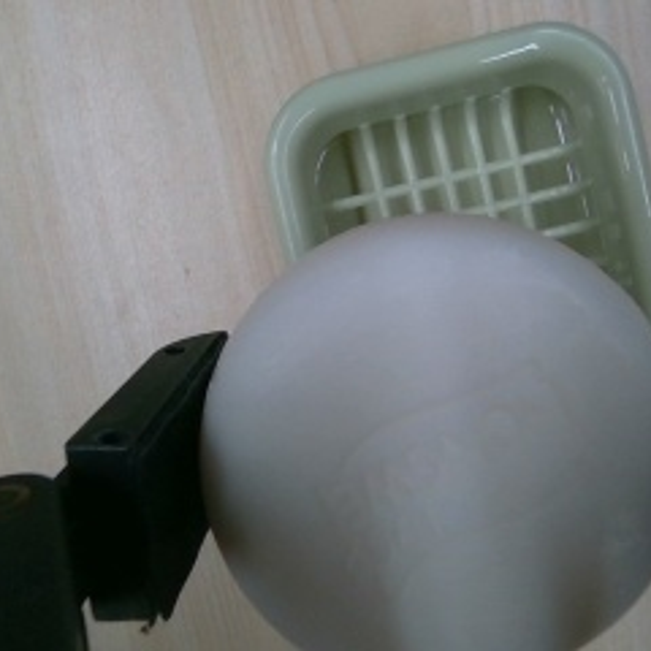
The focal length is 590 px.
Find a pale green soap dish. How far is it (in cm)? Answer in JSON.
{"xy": [486, 128], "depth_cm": 14.8}
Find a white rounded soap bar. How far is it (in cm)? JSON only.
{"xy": [446, 440], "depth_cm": 6.2}
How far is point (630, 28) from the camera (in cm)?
16.0
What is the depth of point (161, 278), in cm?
16.9
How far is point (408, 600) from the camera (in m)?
0.06
